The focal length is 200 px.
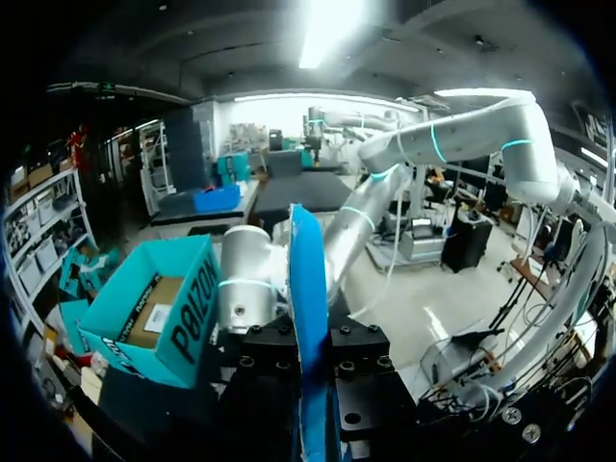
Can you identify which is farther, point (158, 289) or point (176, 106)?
point (176, 106)

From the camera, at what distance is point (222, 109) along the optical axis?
4.804 meters

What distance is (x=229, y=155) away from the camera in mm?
1631

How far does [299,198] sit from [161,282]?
1012 mm

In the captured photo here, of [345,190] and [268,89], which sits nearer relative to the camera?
[345,190]

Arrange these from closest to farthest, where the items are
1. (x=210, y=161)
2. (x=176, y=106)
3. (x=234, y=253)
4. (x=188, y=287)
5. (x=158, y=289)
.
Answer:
(x=234, y=253), (x=188, y=287), (x=158, y=289), (x=210, y=161), (x=176, y=106)

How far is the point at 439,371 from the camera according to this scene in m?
0.720

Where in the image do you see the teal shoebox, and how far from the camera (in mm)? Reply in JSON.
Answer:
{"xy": [154, 307], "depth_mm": 449}

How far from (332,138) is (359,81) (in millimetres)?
2055

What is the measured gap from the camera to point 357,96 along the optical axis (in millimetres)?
4971

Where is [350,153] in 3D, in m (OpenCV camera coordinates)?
(1.018, -2.583, 5.743)

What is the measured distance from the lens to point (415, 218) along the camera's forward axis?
1.750m

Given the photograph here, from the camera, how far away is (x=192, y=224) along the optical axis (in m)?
1.206

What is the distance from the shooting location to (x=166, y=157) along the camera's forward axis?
292.0 cm

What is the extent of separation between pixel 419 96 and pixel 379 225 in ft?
17.322

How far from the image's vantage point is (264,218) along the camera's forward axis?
1192mm

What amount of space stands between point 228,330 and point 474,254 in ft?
7.768

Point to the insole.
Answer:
(308, 318)

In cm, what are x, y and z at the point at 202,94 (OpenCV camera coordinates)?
(-335.1, -420.4, 410.4)
